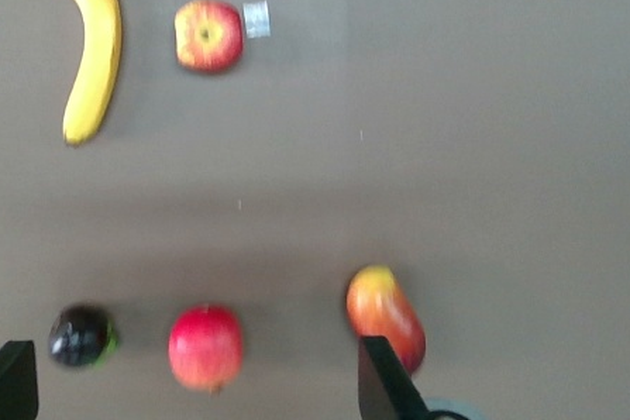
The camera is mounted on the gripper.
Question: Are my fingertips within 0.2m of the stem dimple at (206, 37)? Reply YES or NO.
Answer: NO.

